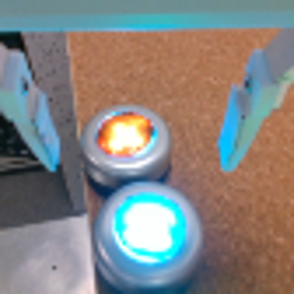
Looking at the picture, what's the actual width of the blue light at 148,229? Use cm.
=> roughly 4.2 centimeters
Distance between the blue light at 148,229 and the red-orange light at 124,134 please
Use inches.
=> roughly 3.0 inches
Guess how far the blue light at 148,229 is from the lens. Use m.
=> roughly 0.216 meters
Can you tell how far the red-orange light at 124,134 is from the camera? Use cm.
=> roughly 26.2 centimeters
